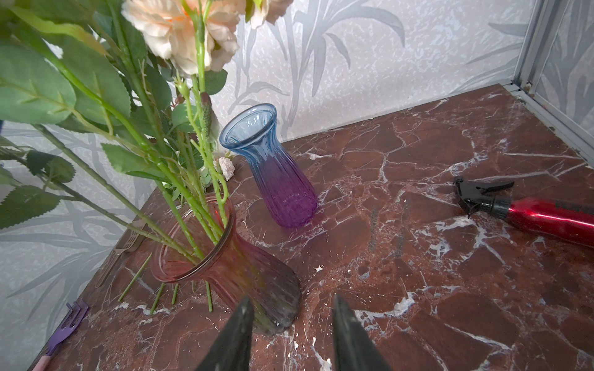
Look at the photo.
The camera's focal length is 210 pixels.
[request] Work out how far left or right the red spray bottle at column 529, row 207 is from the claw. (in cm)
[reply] Something like 31.6 centimetres right.
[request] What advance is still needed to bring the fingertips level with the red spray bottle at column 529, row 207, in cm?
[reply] 16.7 centimetres or so.
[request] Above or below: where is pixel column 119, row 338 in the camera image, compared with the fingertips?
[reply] Pixel column 119, row 338 appears below the fingertips in the camera image.
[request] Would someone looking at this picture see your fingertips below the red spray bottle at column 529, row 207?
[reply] Yes.
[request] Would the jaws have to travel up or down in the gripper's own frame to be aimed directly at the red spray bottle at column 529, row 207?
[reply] You'd move down.
